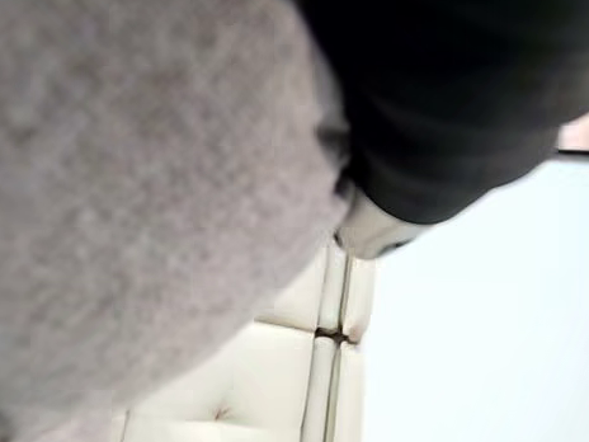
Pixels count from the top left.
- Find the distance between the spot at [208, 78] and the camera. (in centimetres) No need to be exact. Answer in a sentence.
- The camera is separated from the spot at [208, 78] by 5 cm.
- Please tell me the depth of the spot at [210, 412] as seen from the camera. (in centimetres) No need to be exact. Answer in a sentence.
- The estimated depth of the spot at [210, 412] from the camera is 78 cm.
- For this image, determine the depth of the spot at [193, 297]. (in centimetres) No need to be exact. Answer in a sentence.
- The range from the camera to the spot at [193, 297] is 7 cm.
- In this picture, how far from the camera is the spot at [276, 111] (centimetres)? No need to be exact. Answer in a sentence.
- The range from the camera to the spot at [276, 111] is 6 cm.
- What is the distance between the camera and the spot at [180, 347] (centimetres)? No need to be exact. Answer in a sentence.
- By my estimate, the spot at [180, 347] is 7 cm from the camera.
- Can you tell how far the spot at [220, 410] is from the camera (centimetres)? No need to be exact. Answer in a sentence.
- In this image, the depth of the spot at [220, 410] is roughly 79 cm.
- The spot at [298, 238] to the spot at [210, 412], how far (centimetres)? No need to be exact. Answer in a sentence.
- The spot at [298, 238] and the spot at [210, 412] are 82 cm apart.
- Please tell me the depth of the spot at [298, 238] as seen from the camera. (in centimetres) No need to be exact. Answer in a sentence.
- In this image, the depth of the spot at [298, 238] is roughly 7 cm.
